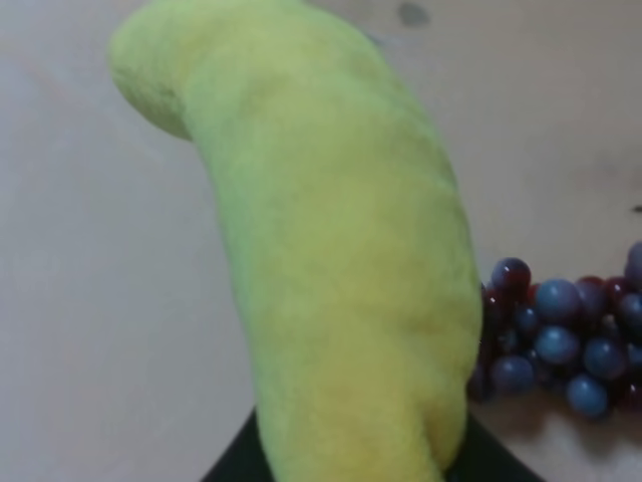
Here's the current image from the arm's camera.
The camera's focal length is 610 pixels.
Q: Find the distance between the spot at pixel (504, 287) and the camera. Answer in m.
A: about 0.286 m
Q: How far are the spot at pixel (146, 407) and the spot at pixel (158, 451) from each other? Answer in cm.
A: about 0.9 cm
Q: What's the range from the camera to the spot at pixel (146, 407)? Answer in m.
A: about 0.099 m
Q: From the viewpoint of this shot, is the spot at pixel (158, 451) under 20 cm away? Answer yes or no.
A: yes
